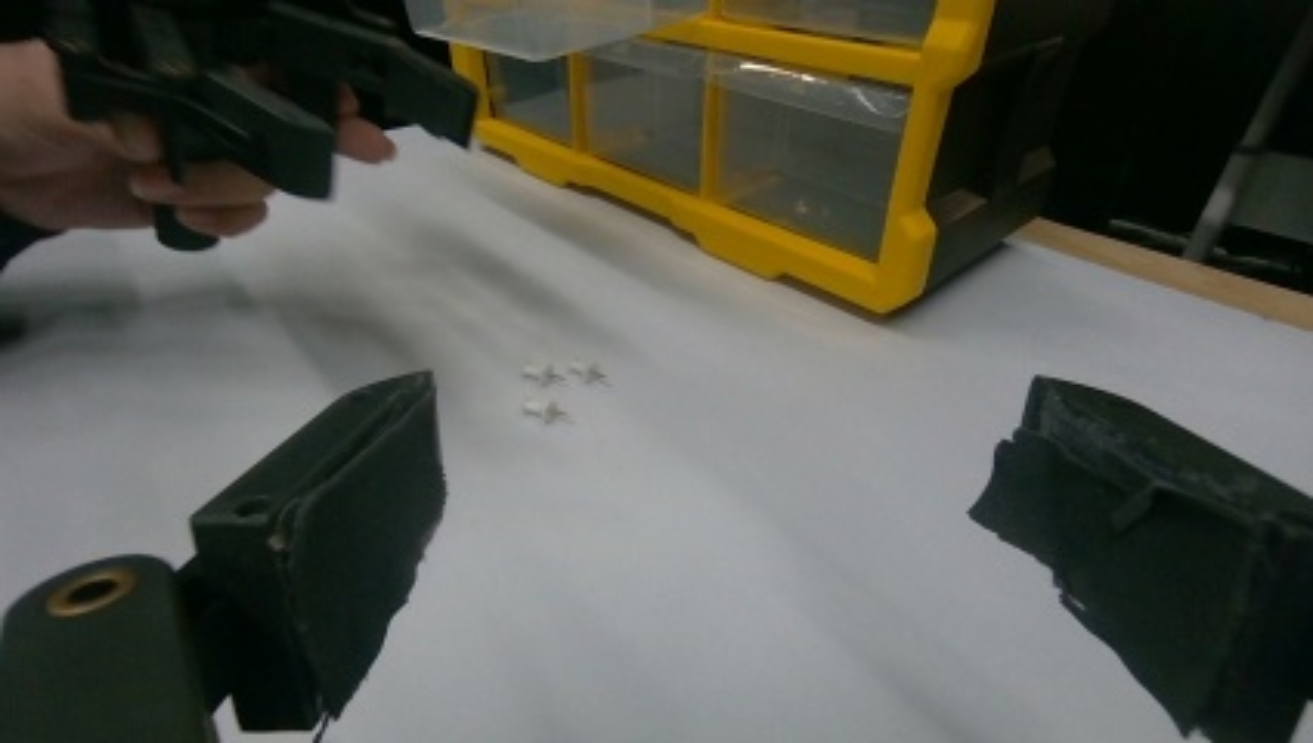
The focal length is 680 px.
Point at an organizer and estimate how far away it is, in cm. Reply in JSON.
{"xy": [822, 131], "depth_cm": 31.4}
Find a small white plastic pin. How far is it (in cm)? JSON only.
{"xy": [540, 410], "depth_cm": 27.2}
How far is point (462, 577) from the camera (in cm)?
20.9
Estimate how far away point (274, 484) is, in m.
0.070
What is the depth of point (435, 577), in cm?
20.9
